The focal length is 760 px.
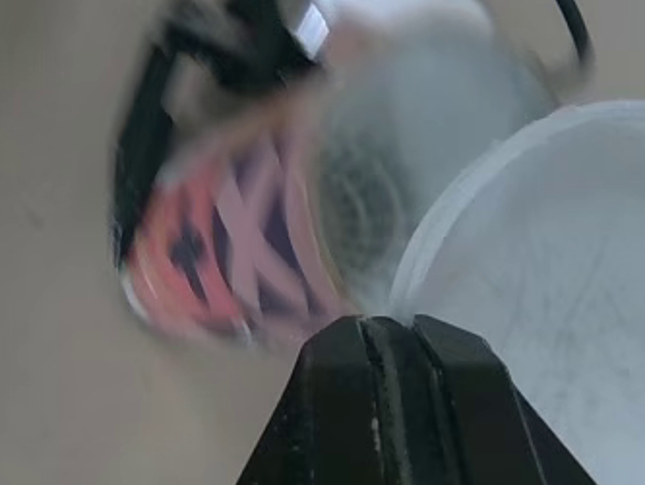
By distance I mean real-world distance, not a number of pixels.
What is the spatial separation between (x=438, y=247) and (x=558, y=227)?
2.2 centimetres

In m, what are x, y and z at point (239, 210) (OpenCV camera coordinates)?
(-0.017, -0.006, 0.155)

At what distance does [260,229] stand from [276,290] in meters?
0.01

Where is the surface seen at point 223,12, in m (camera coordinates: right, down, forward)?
(-0.030, -0.069, 0.232)

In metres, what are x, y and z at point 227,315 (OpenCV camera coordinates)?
(-0.022, 0.017, 0.174)

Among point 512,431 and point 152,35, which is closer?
point 512,431

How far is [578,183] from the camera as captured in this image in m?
0.12

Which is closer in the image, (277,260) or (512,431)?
(512,431)

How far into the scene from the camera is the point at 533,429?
0.07 meters

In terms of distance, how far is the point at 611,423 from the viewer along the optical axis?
12.9 centimetres

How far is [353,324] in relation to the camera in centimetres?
8.7

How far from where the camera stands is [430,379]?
7.5cm

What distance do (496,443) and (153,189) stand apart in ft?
0.58

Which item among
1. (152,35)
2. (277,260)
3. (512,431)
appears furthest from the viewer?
(152,35)

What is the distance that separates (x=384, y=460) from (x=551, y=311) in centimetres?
6.9

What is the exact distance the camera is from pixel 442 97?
0.14 metres

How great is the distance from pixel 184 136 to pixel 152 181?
0.04 metres

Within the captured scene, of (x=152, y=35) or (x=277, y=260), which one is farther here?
(x=152, y=35)

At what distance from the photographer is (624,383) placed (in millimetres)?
129

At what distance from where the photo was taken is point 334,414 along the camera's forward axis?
68mm

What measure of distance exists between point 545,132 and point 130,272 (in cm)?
16.1

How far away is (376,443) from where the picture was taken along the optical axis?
6.6cm

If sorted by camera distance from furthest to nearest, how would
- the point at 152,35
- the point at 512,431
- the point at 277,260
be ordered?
the point at 152,35 > the point at 277,260 > the point at 512,431
